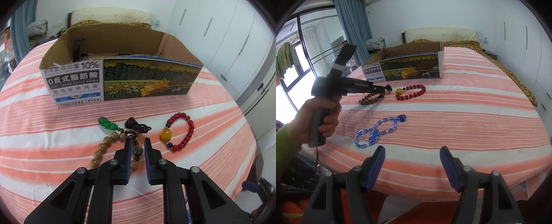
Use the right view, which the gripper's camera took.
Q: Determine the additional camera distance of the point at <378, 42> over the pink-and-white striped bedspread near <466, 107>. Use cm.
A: approximately 170.5 cm
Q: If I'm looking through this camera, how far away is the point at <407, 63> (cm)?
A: approximately 28.8 cm
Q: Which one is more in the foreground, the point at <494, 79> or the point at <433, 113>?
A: the point at <433, 113>
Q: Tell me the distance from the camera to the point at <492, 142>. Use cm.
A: approximately 13.7 cm
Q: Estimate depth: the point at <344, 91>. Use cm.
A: approximately 16.1 cm
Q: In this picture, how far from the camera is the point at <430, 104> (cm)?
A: approximately 22.8 cm
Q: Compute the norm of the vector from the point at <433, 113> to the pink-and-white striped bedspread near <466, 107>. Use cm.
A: approximately 7.4 cm
